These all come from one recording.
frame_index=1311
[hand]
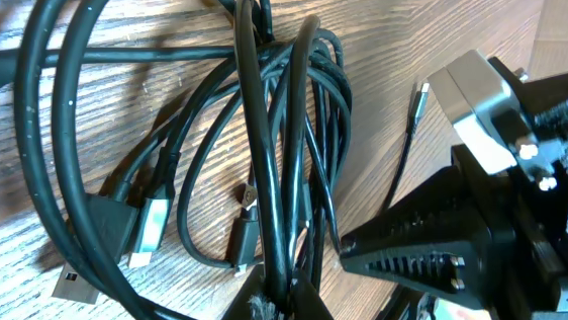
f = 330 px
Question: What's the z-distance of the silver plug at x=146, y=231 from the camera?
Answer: 10.9 cm.

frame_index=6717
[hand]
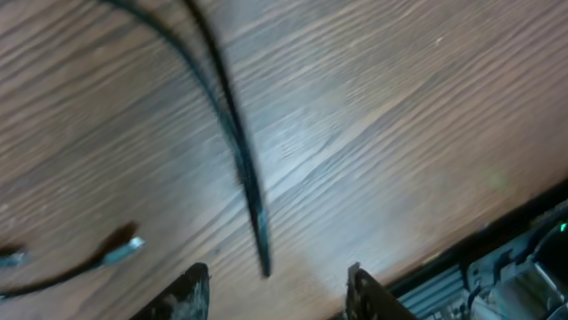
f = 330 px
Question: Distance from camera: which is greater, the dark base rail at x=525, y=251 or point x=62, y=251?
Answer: The dark base rail at x=525, y=251.

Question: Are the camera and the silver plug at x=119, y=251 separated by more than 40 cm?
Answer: No.

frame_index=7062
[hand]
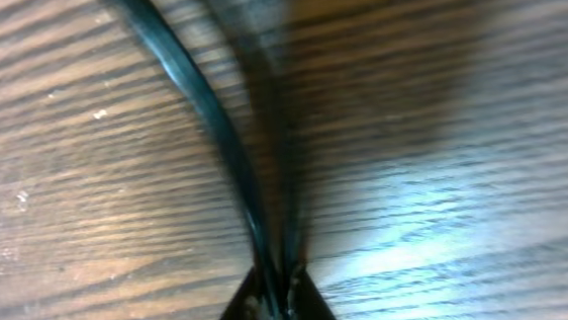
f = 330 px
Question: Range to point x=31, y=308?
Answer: 12.9 cm.

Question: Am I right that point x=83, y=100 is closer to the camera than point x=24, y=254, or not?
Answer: Yes.

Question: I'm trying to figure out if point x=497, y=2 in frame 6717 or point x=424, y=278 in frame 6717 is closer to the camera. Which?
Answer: Point x=497, y=2 in frame 6717.

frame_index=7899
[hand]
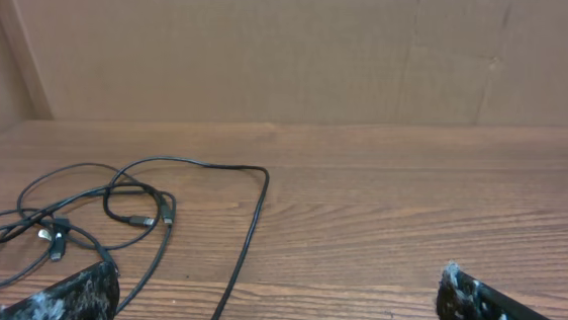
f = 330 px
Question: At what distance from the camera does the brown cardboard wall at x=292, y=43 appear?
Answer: 55.7 cm.

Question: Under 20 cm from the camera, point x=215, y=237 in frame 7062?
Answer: Yes.

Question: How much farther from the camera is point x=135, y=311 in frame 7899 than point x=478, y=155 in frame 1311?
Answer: 14.7 cm.

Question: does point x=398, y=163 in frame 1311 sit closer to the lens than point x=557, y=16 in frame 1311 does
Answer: Yes.

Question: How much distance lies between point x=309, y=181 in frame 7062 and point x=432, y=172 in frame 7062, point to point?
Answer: 2.6 cm.

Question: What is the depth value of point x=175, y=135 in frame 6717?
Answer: 19.8 cm.

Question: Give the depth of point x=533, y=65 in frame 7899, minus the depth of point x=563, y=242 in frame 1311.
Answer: 42.1 cm.

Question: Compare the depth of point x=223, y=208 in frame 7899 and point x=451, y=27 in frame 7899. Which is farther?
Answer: Point x=451, y=27 in frame 7899.

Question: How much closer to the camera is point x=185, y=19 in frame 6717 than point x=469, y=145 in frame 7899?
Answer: 36.9 cm.

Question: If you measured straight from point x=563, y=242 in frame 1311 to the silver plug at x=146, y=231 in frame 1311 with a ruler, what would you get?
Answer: 16.6 cm.

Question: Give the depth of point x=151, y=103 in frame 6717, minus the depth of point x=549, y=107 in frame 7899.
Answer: -40.5 cm.

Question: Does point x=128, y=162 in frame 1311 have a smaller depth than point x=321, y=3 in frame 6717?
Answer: Yes.

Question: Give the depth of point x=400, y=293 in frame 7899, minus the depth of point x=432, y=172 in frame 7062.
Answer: 21.8 cm.

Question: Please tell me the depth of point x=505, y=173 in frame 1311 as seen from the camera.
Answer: 16.4 cm.

